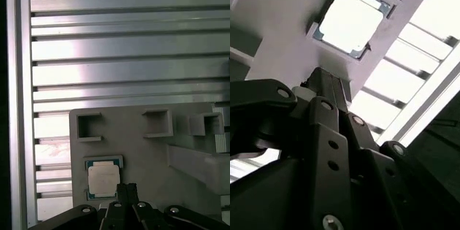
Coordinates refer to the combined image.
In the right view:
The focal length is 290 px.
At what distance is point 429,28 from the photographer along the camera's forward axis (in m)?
0.273

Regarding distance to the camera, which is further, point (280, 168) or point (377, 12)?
point (377, 12)

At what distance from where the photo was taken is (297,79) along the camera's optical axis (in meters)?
0.288

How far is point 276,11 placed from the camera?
24.5cm

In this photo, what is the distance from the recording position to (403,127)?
33.7cm

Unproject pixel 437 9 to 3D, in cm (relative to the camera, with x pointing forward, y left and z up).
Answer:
(26.2, -8.0, 9.2)

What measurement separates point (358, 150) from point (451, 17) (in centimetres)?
20.5

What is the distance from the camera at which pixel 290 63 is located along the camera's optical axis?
0.907 ft

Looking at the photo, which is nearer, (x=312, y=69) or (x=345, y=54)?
(x=345, y=54)

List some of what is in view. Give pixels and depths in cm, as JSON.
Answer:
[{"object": "cpu", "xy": [351, 21], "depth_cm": 24.0}]

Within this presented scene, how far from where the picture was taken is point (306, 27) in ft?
0.842

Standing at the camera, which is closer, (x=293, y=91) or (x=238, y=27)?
(x=293, y=91)

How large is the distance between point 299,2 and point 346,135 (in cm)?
16.4

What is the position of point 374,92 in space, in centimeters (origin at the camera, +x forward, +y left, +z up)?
(30.9, -3.0, 2.4)

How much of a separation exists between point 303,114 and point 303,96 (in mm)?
17

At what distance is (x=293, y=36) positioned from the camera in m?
0.261

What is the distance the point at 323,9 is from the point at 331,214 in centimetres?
21.1

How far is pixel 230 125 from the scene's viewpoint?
9.6 cm
